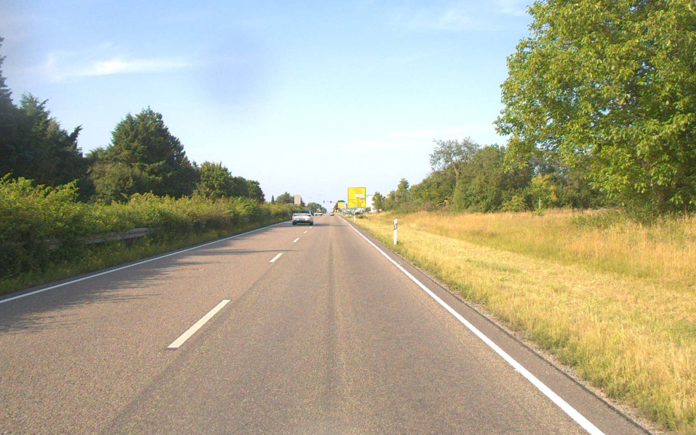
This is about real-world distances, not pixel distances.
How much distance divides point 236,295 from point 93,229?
7573mm

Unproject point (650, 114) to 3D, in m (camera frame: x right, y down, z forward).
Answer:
(11.46, -3.72, 25.33)

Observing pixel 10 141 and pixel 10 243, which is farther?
pixel 10 141

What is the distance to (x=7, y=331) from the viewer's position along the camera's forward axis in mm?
8399

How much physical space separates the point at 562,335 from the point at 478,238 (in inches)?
947

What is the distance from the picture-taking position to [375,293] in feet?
41.6

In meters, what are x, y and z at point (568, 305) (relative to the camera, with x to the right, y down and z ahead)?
(3.55, 1.36, 10.84)

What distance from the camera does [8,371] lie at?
6375mm

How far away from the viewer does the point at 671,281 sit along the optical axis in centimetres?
1371

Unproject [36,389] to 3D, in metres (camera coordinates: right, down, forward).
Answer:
(-2.63, 1.38, 5.67)

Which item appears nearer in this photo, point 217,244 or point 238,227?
point 217,244

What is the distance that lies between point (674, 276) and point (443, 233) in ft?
85.6

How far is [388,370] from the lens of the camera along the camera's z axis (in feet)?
21.4

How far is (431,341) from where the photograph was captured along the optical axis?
793 cm

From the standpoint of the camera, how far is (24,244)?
14.1 meters

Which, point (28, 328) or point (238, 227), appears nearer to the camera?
point (28, 328)

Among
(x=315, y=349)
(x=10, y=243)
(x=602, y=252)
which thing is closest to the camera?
(x=315, y=349)

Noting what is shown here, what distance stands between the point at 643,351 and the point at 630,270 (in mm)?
9669

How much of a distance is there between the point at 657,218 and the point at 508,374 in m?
20.3

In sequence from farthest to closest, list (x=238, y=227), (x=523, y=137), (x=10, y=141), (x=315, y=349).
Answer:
1. (x=10, y=141)
2. (x=238, y=227)
3. (x=523, y=137)
4. (x=315, y=349)

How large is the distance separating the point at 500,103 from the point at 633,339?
17.9 m

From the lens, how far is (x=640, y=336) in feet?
26.2

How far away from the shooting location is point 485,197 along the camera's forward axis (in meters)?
78.3
